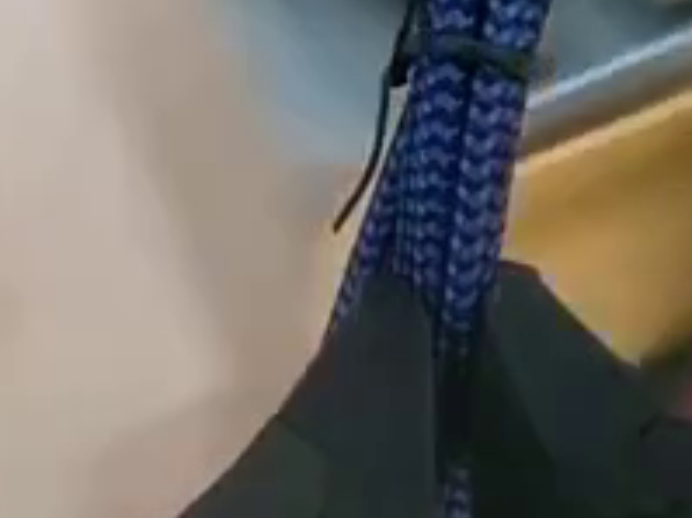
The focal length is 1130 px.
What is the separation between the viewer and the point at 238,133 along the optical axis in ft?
0.967

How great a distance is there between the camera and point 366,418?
7.5 cm

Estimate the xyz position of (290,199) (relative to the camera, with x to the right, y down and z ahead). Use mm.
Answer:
(-14, -16, 291)

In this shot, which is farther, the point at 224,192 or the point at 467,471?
the point at 224,192

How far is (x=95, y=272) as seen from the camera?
11.17 inches

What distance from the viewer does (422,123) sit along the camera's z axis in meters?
0.096

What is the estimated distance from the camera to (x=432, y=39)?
0.094 metres

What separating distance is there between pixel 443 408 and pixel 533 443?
0.015 metres

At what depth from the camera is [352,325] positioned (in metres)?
0.093

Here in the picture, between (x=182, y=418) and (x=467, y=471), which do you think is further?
(x=182, y=418)

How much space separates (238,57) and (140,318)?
7.4 centimetres

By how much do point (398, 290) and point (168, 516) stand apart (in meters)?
0.187

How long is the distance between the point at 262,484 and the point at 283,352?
0.216m

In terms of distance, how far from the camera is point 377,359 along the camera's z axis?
8.5 centimetres

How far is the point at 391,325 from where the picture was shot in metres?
0.092

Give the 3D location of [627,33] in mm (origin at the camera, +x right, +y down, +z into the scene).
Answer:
(76, -61, 302)

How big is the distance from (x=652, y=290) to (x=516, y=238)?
0.125 feet

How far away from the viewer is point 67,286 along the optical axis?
283 millimetres

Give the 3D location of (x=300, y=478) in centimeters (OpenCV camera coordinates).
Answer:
(-0.3, 1.3, 6.8)

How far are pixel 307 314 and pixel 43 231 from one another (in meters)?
0.070
